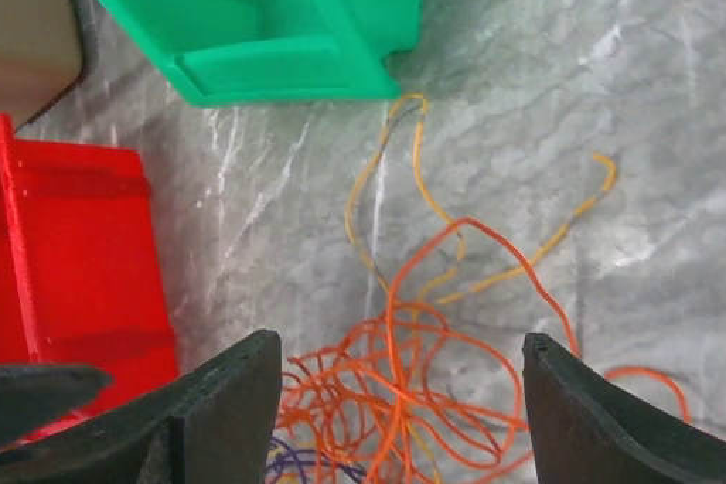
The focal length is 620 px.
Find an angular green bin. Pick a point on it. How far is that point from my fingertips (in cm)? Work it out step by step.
Where the fingertips would meet: pixel (399, 343), depth ≈ 14.9 cm
Angular green bin: pixel (268, 14), depth ≈ 29.8 cm
Ahead = object depth - fingertip depth = 29.8 - 14.9 = 14.9 cm
Right of the fingertips ≈ -7.0 cm
Down from the fingertips ≈ -14.1 cm
Distance = √(ahead² + right² + down²) = √(14.9² + (-7.0)² + (-14.1)²) = 21.7 cm
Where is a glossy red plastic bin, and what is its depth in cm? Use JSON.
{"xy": [34, 205], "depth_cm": 30.4}
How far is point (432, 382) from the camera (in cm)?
26.0
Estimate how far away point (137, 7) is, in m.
0.25
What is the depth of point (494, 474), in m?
0.25
